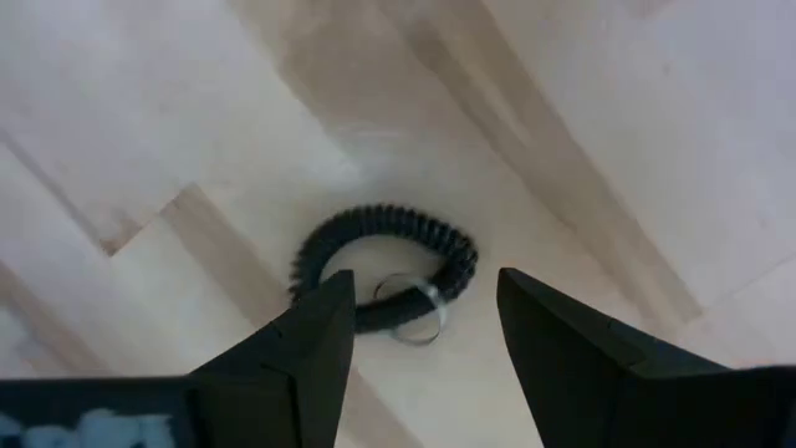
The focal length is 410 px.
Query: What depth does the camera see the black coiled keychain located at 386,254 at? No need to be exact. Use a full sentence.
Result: The distance from the camera to the black coiled keychain located at 386,254 is 126 millimeters.
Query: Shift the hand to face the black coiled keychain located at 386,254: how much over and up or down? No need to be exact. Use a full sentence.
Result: In the plane perpendicular to the gripper's axis, the tool must move to align with the black coiled keychain located at 386,254 by 14 millimeters left and 2 millimeters up.
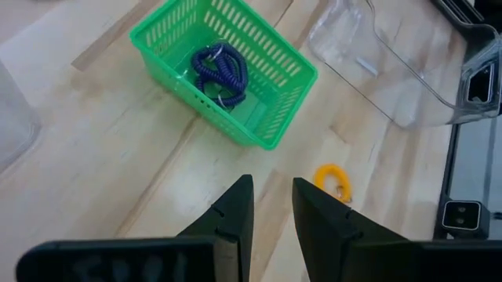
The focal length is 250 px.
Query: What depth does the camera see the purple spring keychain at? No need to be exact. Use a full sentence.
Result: The distance from the camera to the purple spring keychain is 277 millimeters.
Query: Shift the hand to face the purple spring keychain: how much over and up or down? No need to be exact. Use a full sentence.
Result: In the plane perpendicular to the gripper's axis, the tool must move to align with the purple spring keychain by 48 millimeters left and 36 millimeters up.
